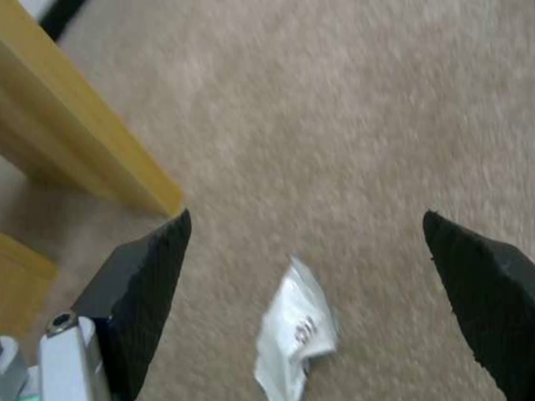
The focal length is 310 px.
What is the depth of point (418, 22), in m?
0.330
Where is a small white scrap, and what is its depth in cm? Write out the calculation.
Pixel: (294, 334)
Edge pixels: (261, 328), (319, 356)
Span in the image = √((319 − 261)² + (356 − 328)²) = 64 px
True span ≈ 5.2 cm
Distance from the camera = focal length × true span ÷ span in the image = 310 × 5.2 ÷ 64 = 25.2 cm
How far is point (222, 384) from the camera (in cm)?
26.0
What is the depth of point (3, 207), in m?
0.554
